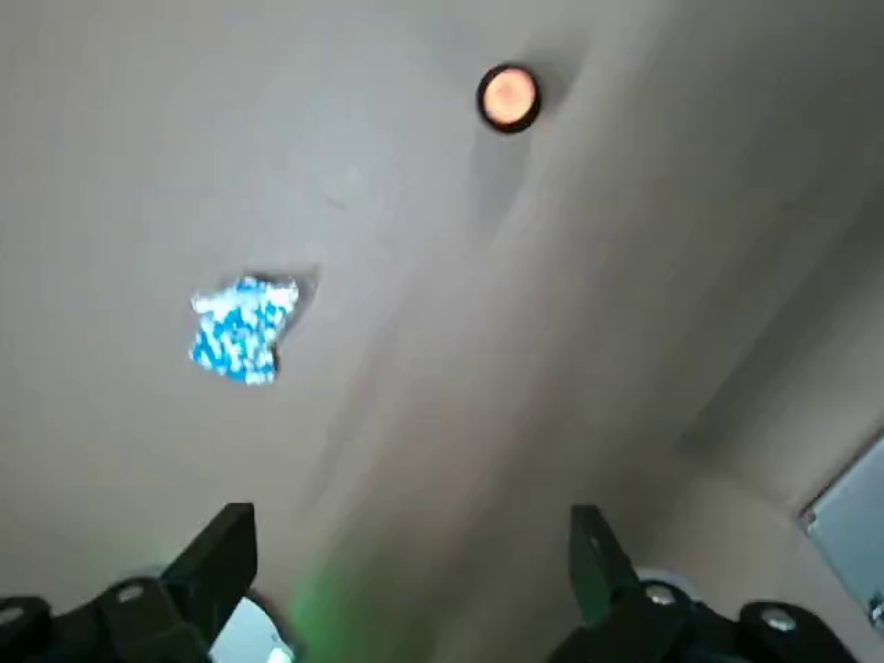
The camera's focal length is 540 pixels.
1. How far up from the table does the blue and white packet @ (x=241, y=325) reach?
2.1 cm
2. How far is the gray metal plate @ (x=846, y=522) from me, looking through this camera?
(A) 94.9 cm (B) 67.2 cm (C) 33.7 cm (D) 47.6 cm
D
